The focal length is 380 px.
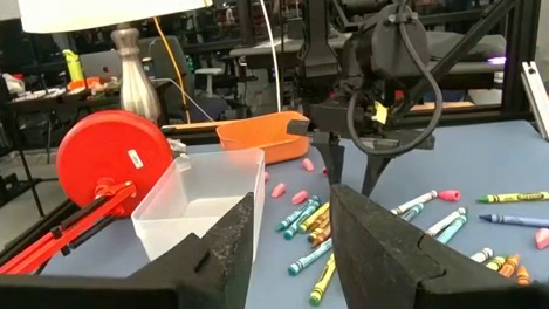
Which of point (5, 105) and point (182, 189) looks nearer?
point (182, 189)

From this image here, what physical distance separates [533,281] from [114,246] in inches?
16.91

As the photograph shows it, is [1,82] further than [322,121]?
Yes

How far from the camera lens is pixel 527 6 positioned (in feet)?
2.13

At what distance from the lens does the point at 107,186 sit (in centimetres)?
46.8

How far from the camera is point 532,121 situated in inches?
27.91

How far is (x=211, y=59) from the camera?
3.39 m

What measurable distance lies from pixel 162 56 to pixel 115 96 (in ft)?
3.04

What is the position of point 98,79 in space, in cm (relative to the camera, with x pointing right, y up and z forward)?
(-108.2, 46.5, 224.2)

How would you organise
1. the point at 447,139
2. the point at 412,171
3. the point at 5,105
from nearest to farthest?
the point at 412,171 → the point at 447,139 → the point at 5,105

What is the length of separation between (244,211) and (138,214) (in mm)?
331

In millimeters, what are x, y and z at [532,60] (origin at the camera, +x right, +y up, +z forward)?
(449, 166, 682)

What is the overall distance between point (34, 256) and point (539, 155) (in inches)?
26.09

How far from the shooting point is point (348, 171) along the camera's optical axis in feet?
1.93

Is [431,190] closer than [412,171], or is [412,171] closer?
[431,190]

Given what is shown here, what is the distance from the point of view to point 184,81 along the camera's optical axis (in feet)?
9.71

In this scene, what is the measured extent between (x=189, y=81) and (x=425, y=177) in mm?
2712

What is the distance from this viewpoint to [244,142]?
68.5cm

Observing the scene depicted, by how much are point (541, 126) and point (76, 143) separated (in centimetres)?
70.8

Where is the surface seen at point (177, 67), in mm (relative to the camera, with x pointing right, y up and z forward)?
(-749, 670, 2842)

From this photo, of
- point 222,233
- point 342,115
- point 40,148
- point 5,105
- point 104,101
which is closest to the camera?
point 222,233

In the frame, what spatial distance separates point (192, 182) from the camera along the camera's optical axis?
21.52 inches

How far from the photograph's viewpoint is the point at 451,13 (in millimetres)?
3279
